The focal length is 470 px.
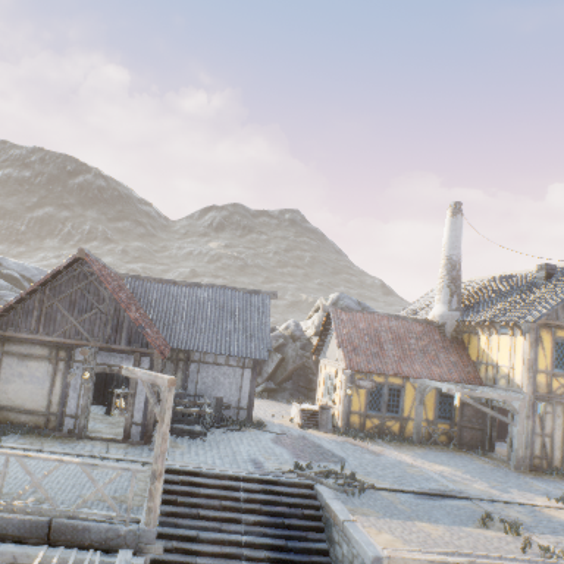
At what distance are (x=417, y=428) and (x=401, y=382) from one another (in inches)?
82.1

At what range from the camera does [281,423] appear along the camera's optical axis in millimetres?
22264

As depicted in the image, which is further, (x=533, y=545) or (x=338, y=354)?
(x=338, y=354)

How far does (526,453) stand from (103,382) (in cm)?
1769

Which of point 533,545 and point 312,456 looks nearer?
point 533,545

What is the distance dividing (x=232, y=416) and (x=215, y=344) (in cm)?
337

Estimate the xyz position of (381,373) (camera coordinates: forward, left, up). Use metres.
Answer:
(22.28, -4.29, -4.19)

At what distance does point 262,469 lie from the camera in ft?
47.6

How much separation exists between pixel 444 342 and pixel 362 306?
10.0 metres

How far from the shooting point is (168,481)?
1278 cm

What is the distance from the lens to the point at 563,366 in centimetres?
2112

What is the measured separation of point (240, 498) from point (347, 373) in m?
9.10

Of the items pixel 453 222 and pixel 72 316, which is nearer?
pixel 72 316

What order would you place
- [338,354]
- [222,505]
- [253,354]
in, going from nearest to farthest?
[222,505], [253,354], [338,354]

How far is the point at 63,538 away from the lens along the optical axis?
8.68 meters

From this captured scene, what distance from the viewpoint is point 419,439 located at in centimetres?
2249

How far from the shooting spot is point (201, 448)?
15.7m

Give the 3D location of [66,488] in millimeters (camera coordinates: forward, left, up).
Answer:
(10347, 5034, -4817)

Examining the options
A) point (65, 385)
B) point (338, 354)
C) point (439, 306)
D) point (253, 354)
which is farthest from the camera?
point (439, 306)

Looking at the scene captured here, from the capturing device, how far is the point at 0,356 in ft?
46.3

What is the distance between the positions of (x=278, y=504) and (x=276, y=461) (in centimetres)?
249

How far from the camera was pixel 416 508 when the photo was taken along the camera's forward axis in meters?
13.4

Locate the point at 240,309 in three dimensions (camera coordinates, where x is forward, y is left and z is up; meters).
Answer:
(22.09, 2.12, -1.31)
